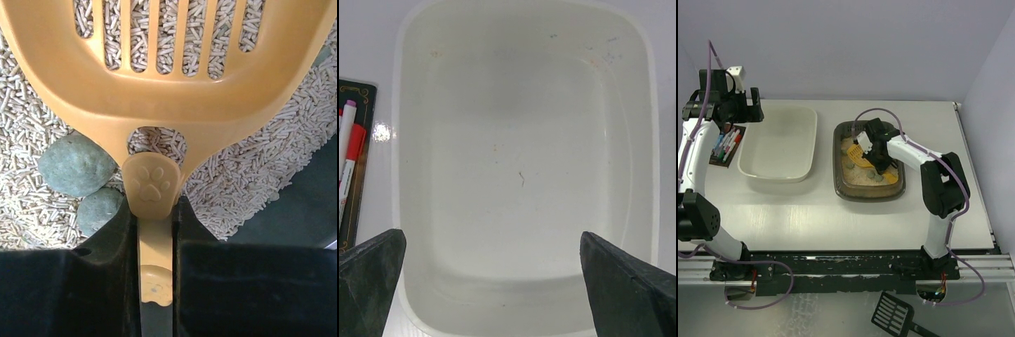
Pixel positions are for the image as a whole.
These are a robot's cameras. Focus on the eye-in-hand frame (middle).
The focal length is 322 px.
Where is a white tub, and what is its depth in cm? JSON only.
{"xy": [407, 123], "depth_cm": 34.1}
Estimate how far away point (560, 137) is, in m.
0.410
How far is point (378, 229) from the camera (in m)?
0.385
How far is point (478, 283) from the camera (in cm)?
39.9
